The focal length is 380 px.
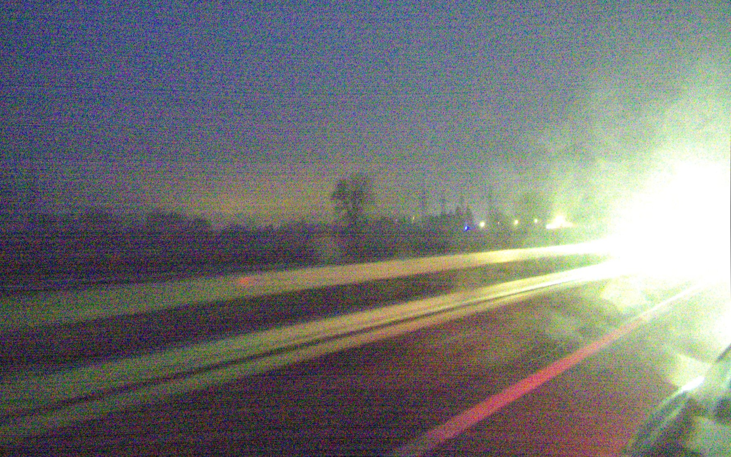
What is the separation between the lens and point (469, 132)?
249 cm

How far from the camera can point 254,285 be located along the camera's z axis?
730 centimetres

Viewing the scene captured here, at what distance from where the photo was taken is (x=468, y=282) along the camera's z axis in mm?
9597

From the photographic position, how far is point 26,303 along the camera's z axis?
5.24m

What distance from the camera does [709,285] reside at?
29.9 ft

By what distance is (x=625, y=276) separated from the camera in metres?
9.80

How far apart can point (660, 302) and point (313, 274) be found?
6760 millimetres

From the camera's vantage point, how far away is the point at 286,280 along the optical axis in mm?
7686

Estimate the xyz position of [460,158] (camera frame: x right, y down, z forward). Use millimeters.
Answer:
(692, -442, 2631)

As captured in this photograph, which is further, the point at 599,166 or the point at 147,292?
the point at 147,292

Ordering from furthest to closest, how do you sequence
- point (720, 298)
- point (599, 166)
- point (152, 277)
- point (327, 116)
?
point (720, 298) → point (152, 277) → point (599, 166) → point (327, 116)

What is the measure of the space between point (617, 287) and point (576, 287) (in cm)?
147

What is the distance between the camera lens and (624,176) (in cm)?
218

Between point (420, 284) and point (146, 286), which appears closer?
point (146, 286)

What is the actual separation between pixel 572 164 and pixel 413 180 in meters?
1.06

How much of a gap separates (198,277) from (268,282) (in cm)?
126

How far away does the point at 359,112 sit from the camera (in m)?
2.06

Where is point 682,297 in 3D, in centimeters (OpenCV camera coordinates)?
(643, 141, 755)

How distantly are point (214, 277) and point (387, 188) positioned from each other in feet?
19.2

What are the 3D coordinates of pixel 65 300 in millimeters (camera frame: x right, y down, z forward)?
(-4237, 1049, 5419)

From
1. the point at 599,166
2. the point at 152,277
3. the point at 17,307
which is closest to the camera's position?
the point at 599,166

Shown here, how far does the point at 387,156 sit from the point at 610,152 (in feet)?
4.95
